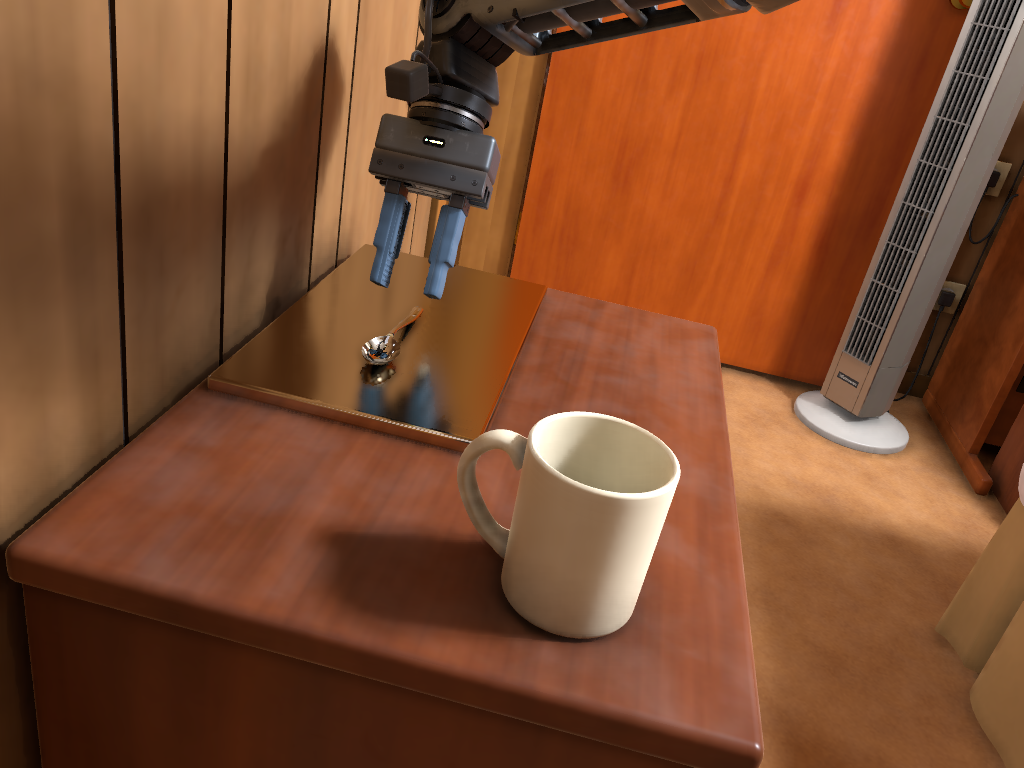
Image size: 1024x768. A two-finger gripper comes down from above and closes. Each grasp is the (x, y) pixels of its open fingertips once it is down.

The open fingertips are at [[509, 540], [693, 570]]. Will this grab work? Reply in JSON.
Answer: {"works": false, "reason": "slips"}

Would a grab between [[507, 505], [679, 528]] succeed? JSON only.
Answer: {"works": true}

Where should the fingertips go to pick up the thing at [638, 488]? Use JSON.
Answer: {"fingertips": [[509, 476], [675, 523]]}

